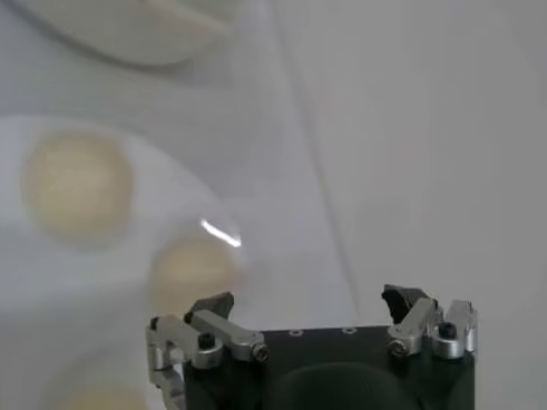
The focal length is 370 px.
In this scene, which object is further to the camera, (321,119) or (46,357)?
(321,119)

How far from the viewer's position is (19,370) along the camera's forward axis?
0.829 ft

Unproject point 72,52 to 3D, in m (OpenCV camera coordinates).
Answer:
(-0.188, -0.143, 0.356)

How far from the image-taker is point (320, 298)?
48.5cm

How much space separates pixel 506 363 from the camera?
16.03 inches

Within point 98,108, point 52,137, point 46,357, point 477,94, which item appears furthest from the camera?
point 477,94

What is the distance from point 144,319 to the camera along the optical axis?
31.7 cm

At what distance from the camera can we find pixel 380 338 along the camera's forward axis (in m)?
0.157

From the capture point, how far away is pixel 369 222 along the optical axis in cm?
55.0

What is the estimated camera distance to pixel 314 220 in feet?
1.713

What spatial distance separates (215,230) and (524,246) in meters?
0.340

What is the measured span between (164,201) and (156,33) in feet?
0.540

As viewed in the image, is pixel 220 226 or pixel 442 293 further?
pixel 442 293

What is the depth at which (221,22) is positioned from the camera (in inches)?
16.01

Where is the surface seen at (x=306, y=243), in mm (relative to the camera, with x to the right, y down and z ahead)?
(46, 52, 497)

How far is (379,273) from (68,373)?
40.3cm

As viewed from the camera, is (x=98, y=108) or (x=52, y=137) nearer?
(x=52, y=137)

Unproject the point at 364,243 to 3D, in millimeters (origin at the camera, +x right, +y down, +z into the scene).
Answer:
(139, 58, 554)

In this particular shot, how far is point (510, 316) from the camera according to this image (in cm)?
40.5

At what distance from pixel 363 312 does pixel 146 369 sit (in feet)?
1.104

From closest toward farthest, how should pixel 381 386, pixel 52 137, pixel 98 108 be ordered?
pixel 381 386 → pixel 52 137 → pixel 98 108

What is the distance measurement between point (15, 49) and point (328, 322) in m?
0.438

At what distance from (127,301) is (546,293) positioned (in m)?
0.421
